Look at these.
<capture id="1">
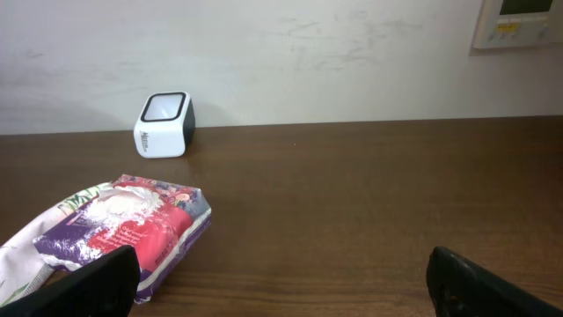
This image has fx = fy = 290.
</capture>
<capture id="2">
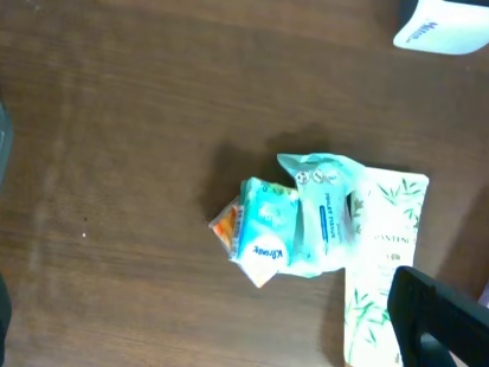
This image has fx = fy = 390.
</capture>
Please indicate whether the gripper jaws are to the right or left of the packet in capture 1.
right

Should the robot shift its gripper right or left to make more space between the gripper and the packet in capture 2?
left

